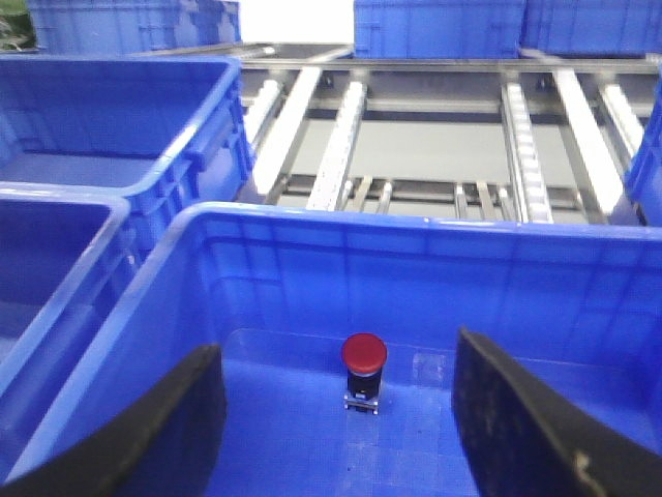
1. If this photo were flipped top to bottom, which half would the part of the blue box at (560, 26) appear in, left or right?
right
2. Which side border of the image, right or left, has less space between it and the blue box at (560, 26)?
right
